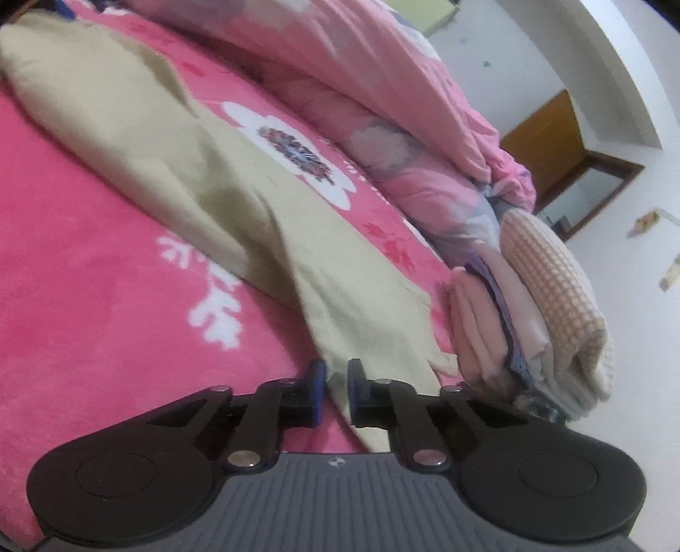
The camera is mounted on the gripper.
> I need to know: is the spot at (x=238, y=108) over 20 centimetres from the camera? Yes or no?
yes
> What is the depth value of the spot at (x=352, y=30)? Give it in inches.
17 inches
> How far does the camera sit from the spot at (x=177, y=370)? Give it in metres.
0.11 metres
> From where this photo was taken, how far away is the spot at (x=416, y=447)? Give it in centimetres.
6 centimetres
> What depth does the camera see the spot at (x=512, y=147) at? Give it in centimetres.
195 centimetres
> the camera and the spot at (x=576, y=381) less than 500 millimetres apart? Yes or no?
yes
